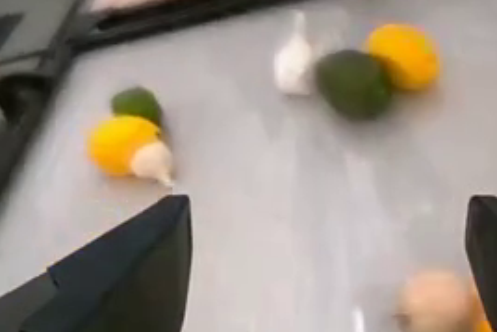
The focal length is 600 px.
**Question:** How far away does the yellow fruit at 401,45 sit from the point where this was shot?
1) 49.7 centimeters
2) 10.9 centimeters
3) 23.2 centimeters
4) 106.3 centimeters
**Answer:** 1

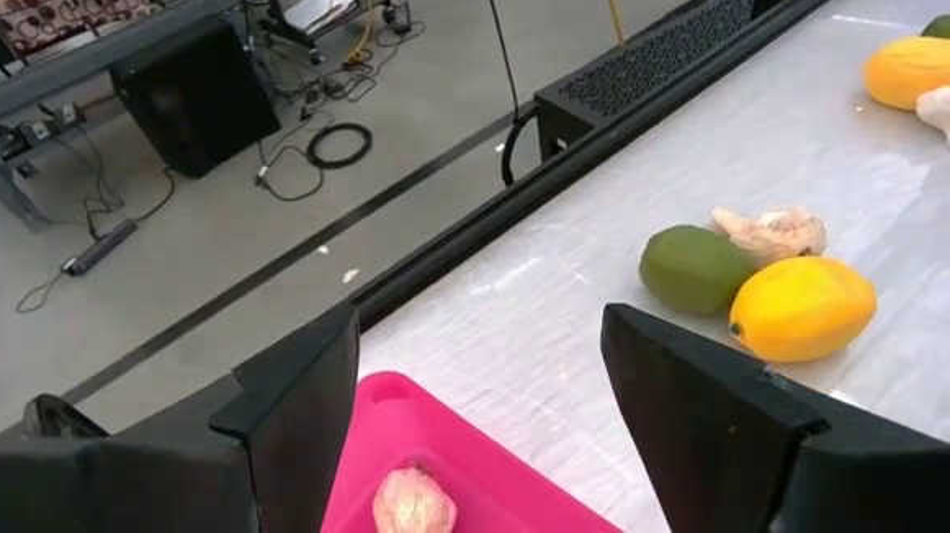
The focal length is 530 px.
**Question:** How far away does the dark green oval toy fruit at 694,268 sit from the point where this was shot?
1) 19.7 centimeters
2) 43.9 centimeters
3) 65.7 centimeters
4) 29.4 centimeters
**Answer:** 4

